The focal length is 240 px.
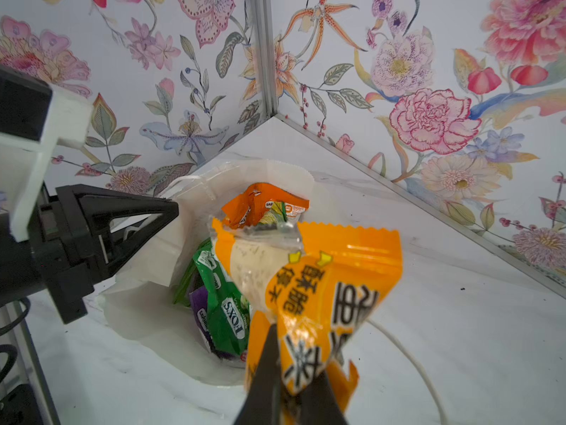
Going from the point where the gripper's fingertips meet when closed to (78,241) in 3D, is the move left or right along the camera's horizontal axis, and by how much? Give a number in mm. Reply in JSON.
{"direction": "left", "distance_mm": 137}

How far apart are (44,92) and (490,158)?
59.1 centimetres

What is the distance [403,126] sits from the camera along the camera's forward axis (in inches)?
19.63

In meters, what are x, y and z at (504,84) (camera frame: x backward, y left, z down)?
(-0.351, -0.342, -0.184)

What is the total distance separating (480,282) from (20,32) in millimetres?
842

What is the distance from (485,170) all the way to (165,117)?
681mm

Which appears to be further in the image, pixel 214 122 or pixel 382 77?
pixel 214 122

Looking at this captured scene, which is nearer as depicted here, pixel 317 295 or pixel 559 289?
pixel 317 295

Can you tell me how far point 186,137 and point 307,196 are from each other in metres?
0.466

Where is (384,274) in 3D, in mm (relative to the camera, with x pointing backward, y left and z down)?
(-72, -31, 17)

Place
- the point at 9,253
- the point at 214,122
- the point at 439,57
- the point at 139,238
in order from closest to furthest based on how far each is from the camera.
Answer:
the point at 9,253 → the point at 139,238 → the point at 439,57 → the point at 214,122

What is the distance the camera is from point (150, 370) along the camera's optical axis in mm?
406

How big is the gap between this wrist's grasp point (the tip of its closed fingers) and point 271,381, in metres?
0.029

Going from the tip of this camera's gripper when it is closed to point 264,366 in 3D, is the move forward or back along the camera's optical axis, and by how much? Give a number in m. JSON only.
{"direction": "back", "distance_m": 0.025}

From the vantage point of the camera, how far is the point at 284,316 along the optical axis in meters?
0.072

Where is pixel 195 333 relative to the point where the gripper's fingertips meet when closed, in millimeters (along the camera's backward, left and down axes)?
(-171, 99, 76)

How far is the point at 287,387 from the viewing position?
0.065m

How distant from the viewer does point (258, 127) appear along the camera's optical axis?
2.309ft

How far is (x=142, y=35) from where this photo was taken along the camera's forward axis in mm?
436

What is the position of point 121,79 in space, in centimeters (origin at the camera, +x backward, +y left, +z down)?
(-45.4, 30.9, -23.7)

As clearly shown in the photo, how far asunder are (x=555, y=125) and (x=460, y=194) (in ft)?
0.598

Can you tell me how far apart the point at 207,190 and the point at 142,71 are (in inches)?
14.87

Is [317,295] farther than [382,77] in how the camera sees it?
No

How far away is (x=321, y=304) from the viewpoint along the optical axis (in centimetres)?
7.0

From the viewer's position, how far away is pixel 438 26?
364 mm

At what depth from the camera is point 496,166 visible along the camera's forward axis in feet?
1.389

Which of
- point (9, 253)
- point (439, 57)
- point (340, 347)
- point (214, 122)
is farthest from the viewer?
point (214, 122)
